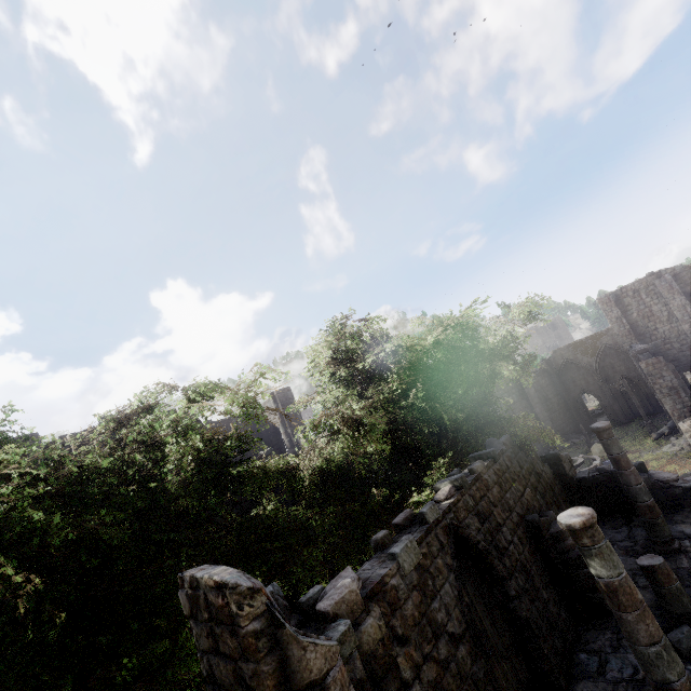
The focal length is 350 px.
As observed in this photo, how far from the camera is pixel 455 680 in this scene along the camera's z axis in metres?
5.60

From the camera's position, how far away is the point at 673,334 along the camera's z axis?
3522 centimetres

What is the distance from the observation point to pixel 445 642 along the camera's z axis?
5.80 metres

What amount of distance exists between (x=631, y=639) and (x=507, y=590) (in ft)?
8.33

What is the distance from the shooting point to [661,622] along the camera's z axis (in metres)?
8.29

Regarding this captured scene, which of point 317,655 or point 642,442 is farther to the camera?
point 642,442

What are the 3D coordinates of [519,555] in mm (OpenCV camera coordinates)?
(4455, 5366, 8828)

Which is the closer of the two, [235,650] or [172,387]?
[235,650]

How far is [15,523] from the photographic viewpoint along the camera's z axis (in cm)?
516

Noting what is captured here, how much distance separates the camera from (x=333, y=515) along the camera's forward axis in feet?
35.7

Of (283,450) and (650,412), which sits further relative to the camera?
(650,412)

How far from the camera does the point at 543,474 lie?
1266 centimetres

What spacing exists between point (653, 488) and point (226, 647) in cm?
1549

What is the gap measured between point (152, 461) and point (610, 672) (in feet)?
38.3

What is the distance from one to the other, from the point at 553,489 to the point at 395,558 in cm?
975

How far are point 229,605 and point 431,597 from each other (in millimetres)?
3979

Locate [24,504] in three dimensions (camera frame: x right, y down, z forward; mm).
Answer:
(-4961, 2460, 5336)

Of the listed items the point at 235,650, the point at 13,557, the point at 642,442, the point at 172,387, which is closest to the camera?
the point at 235,650

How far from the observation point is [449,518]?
7527mm

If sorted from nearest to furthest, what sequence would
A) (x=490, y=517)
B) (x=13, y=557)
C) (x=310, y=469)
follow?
(x=13, y=557), (x=490, y=517), (x=310, y=469)

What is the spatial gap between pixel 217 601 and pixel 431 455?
9.84 metres

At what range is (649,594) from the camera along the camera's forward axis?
925 cm

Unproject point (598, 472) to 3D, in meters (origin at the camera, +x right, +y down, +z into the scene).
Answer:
(10.03, 5.03, 13.69)
